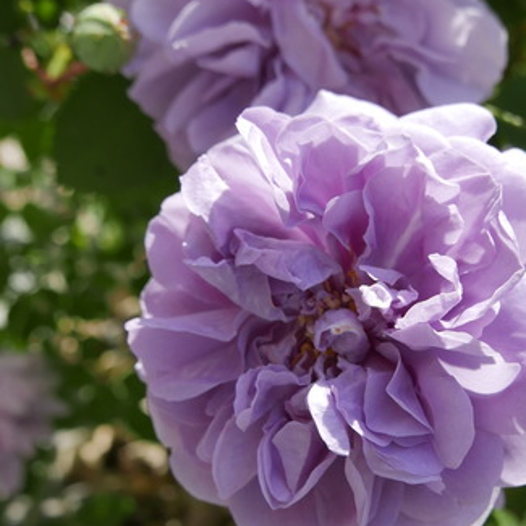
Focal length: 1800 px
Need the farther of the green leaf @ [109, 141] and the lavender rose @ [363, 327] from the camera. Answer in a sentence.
When the green leaf @ [109, 141] and the lavender rose @ [363, 327] are compared by camera distance, the farther is the green leaf.
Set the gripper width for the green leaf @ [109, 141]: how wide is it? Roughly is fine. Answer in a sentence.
The real-world width of the green leaf @ [109, 141] is close to 3 centimeters.
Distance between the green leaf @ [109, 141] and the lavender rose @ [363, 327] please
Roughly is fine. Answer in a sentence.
From the green leaf @ [109, 141] to the lavender rose @ [363, 327] it is 11 centimeters.
